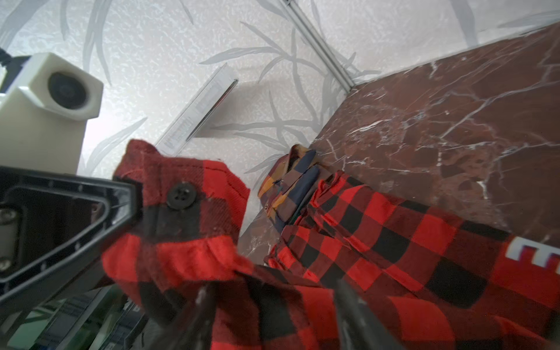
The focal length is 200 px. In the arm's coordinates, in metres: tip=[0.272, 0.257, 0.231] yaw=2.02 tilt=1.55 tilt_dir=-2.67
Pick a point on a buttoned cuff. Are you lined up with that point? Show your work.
Buttoned cuff: at (181, 194)
Going straight down, the gripper lands at: (270, 289)
Offset right in the image ≈ 0.001 m
Offset up in the image ≈ 0.016 m
Image right, in the arm's axes = (cos(yaw), sin(yaw)) = (cos(2.02), sin(2.02)) = (-0.434, 0.901)
Image up, in the arm's axes = (-sin(yaw), cos(yaw)) = (-0.901, -0.434)
Move = offset right × image right + offset up × image up = 0.001 × (-0.434, 0.901) + 0.016 × (-0.901, -0.434) = (-0.015, -0.006) m
Target = tip + move = (0.272, 0.257) + (-0.015, -0.006) = (0.257, 0.251) m
Length of the move = √((-0.015)² + (-0.006)²) = 0.016 m
Lined up (within 0.02 m)? 0.016 < 0.02, so yes
